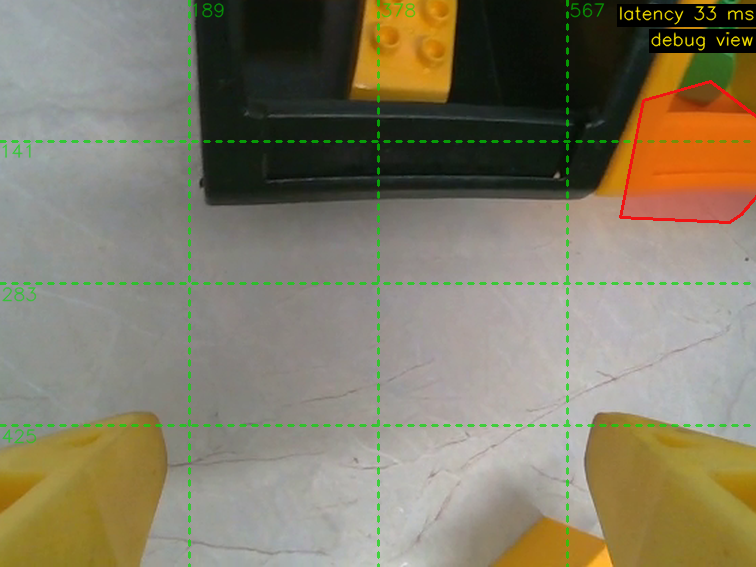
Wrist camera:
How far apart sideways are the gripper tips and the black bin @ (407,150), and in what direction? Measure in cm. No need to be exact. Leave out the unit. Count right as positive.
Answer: 1
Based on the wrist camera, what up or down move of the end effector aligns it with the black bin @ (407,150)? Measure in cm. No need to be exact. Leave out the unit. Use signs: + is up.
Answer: 3
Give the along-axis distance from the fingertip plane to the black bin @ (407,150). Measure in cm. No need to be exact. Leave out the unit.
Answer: 7
